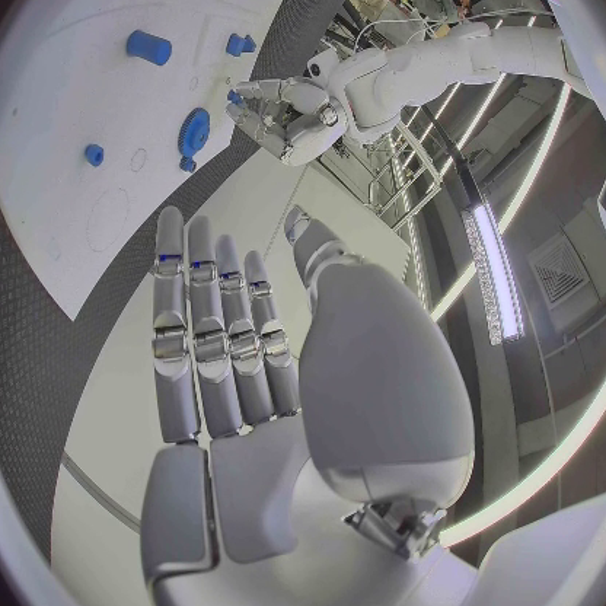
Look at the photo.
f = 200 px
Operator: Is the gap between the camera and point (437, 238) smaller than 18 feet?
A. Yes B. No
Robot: A
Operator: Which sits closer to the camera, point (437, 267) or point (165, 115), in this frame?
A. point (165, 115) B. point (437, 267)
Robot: A
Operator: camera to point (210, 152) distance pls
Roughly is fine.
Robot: 1 foot
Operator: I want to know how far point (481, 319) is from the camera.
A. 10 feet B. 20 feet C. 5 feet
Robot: C
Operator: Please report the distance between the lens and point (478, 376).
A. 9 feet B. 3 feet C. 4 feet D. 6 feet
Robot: C
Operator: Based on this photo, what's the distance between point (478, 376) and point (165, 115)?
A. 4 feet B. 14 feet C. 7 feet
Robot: C
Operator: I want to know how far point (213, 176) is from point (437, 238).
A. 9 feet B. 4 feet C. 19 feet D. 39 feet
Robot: A
